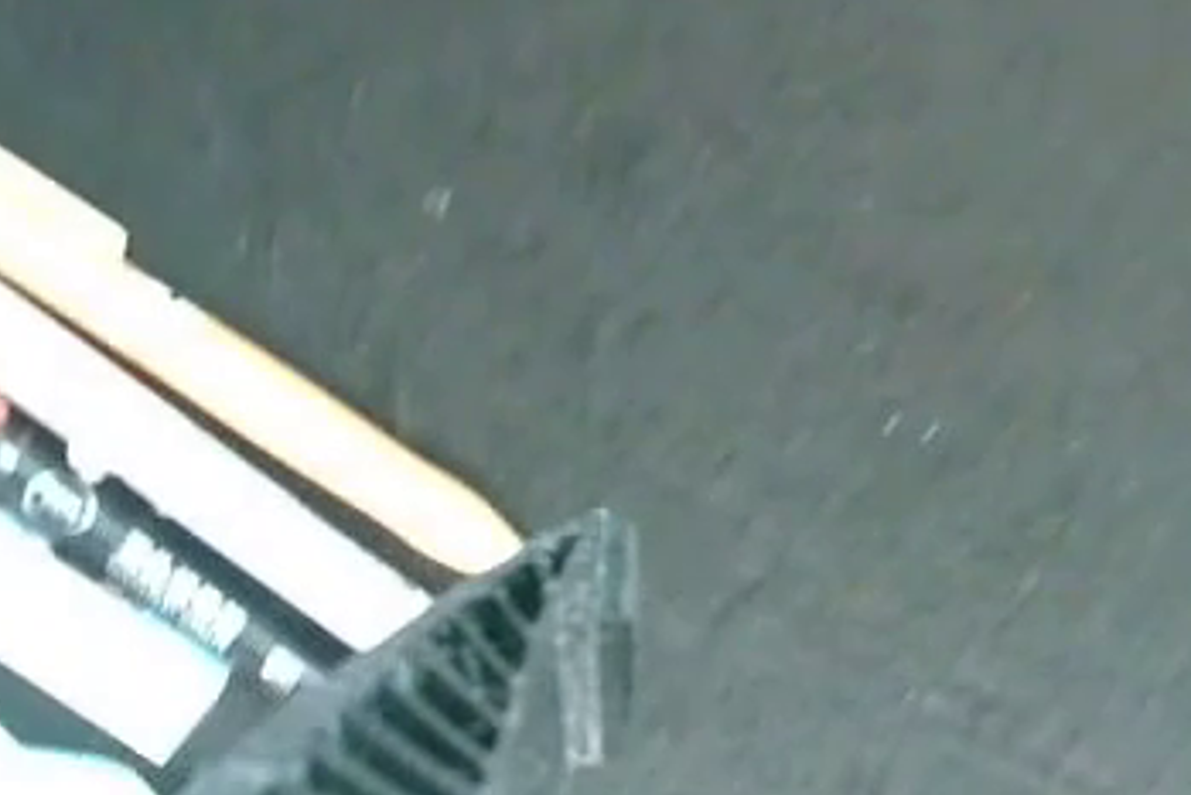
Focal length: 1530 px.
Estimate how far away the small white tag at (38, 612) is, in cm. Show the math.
Real size ≈ 1.9 cm
Endpoints: (3, 665), (67, 572)
Size in the image = √((67 − 3)² + (665 − 572)²) = 113 px
Distance from the camera = focal length × real size / size in the image = 1530 × 1.9 / 113 = 25.7 cm
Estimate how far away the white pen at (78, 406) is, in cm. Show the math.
Real size ≈ 1.5 cm
Endpoints: (59, 433), (111, 361)
Size in the image = √((111 − 59)² + (433 − 361)²) = 89 px
Distance from the camera = focal length × real size / size in the image = 1530 × 1.5 / 89 = 25.8 cm
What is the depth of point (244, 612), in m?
0.27
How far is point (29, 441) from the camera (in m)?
0.26
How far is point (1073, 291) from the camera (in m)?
0.29
